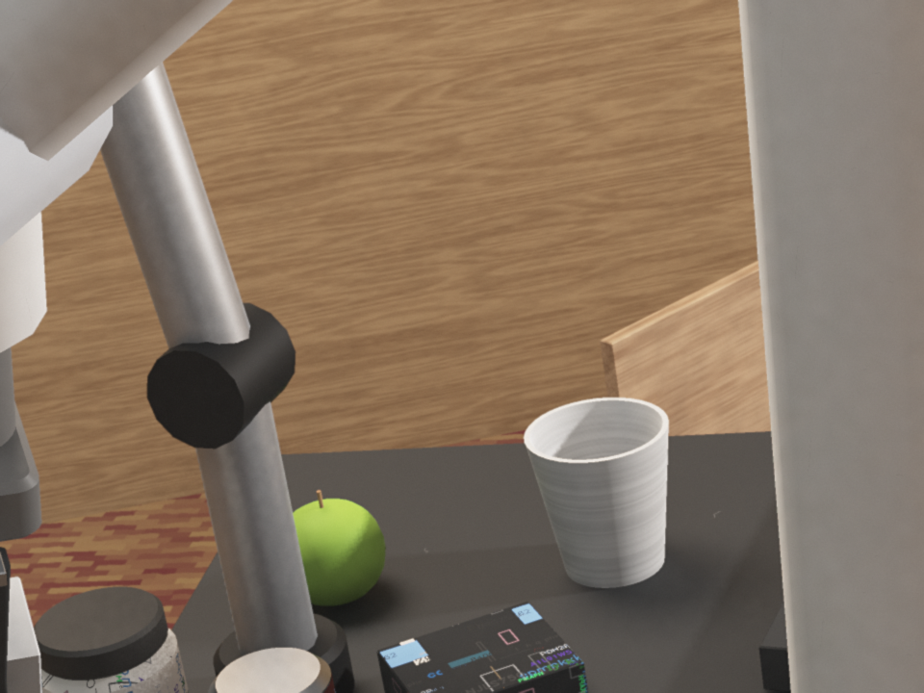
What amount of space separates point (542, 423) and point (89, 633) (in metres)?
0.360

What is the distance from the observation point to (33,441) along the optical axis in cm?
338.8

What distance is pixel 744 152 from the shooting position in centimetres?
336.8

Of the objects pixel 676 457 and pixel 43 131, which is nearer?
pixel 43 131

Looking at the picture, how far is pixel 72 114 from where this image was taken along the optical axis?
714mm

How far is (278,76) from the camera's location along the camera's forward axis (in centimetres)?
323.4

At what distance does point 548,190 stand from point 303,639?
2.195 meters

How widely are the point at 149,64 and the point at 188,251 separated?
40.1 centimetres

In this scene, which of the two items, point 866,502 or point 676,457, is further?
point 676,457

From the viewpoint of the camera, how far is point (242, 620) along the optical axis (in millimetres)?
1189

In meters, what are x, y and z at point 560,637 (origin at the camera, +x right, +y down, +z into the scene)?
(0.050, 0.149, 1.188)

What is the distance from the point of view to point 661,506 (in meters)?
1.278

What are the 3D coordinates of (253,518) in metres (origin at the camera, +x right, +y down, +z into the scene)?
(-0.104, 0.086, 1.161)

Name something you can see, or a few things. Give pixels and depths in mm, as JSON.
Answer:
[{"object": "jar", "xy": [109, 645], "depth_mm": 1004}]

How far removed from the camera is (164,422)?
1141 mm

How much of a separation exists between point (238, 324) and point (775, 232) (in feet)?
1.610

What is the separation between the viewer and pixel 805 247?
677mm

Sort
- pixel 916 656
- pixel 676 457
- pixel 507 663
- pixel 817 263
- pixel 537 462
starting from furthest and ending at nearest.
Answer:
pixel 676 457, pixel 537 462, pixel 507 663, pixel 916 656, pixel 817 263
